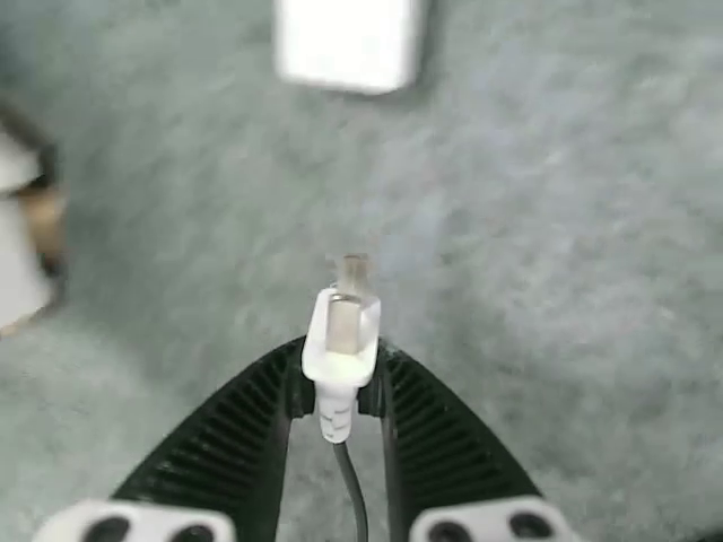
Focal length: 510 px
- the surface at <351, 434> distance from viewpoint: 8.3 inches
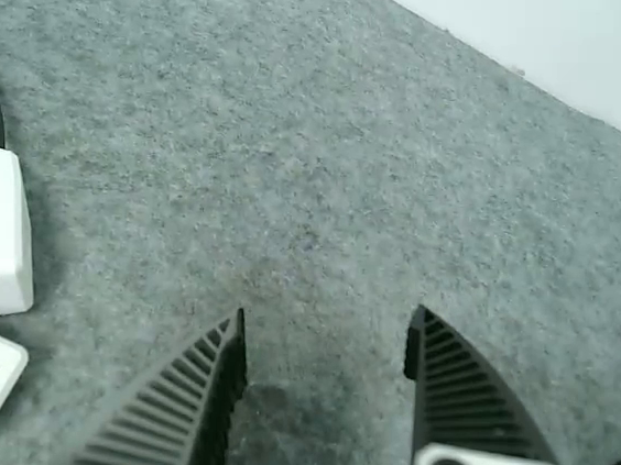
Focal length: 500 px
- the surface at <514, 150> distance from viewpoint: 14.9 inches
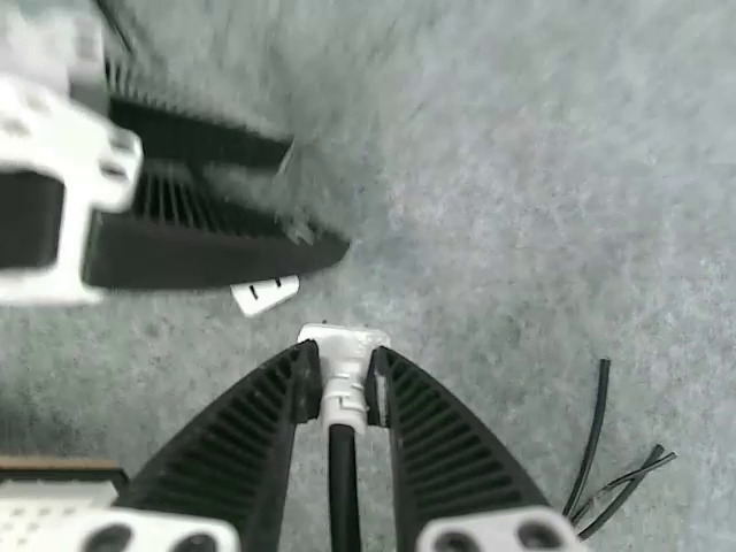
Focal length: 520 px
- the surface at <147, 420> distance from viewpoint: 10.5 inches
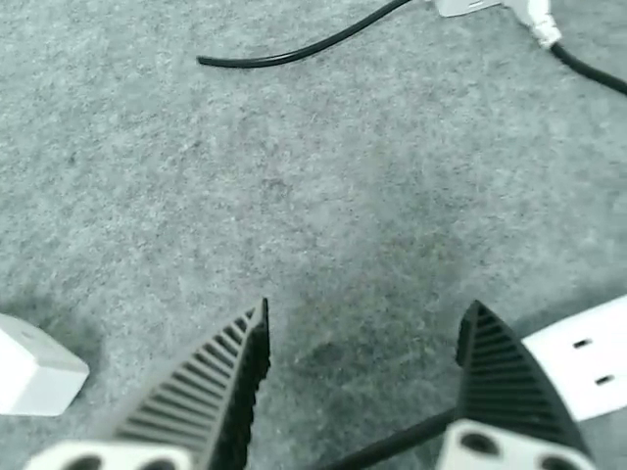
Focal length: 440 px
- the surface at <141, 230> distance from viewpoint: 8.2 inches
